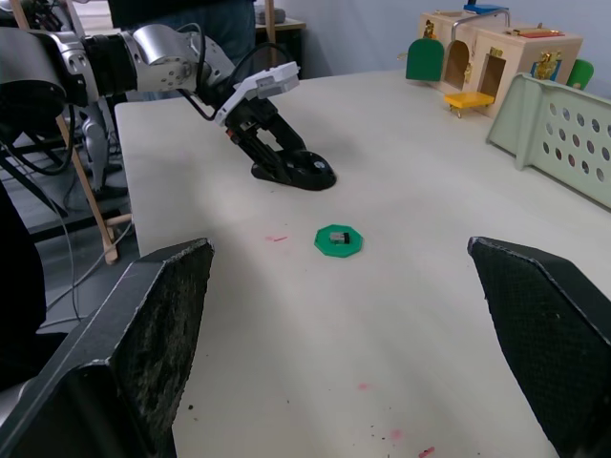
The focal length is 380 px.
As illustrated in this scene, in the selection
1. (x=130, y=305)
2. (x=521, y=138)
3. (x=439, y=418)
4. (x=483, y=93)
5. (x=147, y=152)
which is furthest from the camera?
(x=483, y=93)

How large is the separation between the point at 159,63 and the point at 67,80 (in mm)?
92

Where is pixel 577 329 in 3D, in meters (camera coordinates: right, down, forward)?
(0.047, 0.018, 0.063)

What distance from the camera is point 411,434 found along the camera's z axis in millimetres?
226

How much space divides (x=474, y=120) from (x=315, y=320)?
494mm

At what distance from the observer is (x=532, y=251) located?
8.1 centimetres

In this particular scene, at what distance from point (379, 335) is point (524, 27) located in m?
0.620

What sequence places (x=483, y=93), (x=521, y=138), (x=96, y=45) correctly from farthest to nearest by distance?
1. (x=483, y=93)
2. (x=521, y=138)
3. (x=96, y=45)

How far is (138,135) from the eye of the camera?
59.2 centimetres

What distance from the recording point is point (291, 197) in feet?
1.441

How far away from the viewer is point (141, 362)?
2.43 inches

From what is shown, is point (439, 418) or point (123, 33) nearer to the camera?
point (439, 418)

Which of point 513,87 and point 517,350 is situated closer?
point 517,350

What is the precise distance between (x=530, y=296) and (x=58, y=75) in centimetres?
42.5

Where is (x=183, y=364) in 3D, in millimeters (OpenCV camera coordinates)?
(-26, 30, 79)

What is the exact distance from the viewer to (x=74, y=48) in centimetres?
36.0

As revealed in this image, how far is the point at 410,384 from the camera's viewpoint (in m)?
0.252

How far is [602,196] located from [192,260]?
474 millimetres

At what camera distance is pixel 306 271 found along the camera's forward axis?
34.1 cm

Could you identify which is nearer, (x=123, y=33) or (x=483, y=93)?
(x=123, y=33)

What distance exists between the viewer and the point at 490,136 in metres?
0.527

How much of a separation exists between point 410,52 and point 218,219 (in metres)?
0.557

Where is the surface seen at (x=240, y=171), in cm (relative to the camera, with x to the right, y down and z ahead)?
(-8.5, -7.1, 48.9)
